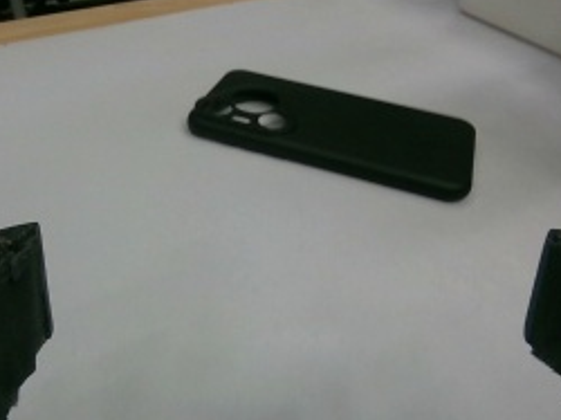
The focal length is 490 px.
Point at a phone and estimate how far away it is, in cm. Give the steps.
Position in the image: (387, 142)
Endpoints: (203, 97), (473, 165)
Span in the image = √((473 − 203)² + (165 − 97)²) = 278 px
True span ≈ 16.2 cm
Distance = focal length × true span ÷ span in the image = 490 × 16.2 ÷ 278 = 28.6 cm
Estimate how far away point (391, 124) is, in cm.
29.3
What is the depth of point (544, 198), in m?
0.264
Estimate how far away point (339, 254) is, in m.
0.228
